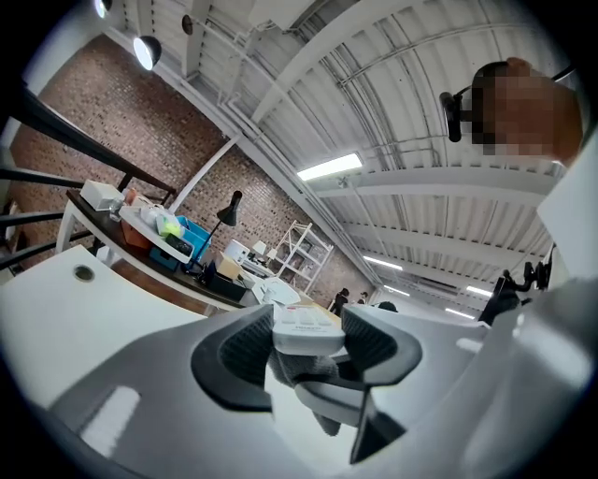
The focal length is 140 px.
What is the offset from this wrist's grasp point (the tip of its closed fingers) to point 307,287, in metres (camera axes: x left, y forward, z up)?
(-0.122, 2.921, -1.085)

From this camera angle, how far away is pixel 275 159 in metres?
2.450

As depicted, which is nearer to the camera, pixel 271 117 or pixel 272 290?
pixel 272 290

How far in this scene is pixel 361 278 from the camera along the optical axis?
5.587 m

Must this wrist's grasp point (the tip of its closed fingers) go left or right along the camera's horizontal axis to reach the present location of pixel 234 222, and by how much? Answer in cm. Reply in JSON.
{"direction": "left", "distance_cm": 41.3}

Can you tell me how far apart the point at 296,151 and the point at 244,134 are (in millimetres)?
1102

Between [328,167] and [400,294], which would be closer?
[328,167]

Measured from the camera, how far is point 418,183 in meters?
1.372

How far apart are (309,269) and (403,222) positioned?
224.3 centimetres

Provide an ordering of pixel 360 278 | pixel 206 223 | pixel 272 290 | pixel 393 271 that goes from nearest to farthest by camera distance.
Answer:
pixel 272 290, pixel 206 223, pixel 393 271, pixel 360 278

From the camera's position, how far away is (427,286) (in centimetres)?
346.1

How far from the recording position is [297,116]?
178.8 centimetres

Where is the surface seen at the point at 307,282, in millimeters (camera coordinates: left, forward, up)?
(-160, 3735, -1241)

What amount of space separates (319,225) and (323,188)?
1.209 meters

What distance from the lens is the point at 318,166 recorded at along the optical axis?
1.800m

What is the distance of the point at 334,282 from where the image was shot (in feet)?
15.067

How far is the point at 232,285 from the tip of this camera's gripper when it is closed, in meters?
0.686

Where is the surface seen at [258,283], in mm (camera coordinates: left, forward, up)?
(356, 1093, -387)

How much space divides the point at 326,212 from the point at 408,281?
12.109 ft

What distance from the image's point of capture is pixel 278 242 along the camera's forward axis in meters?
3.160

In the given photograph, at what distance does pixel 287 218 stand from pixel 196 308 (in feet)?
7.926

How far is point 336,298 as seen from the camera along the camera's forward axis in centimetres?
322.5

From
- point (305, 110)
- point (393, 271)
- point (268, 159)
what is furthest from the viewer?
point (393, 271)

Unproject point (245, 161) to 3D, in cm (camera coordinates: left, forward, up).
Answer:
(109.9, 244.2, 145.8)

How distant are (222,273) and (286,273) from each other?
2776 millimetres

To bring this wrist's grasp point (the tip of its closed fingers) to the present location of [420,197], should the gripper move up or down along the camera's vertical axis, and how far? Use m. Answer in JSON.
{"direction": "up", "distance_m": 0.662}

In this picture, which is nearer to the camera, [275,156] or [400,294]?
[275,156]
